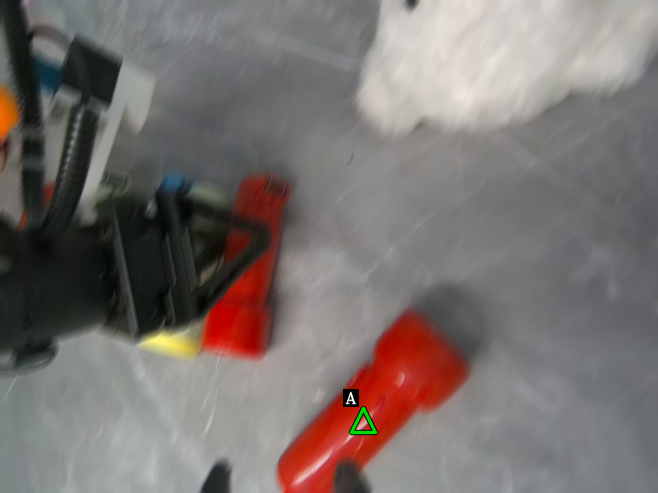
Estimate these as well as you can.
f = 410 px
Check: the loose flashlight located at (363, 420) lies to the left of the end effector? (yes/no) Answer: No
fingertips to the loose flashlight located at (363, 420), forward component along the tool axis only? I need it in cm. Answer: 9.5
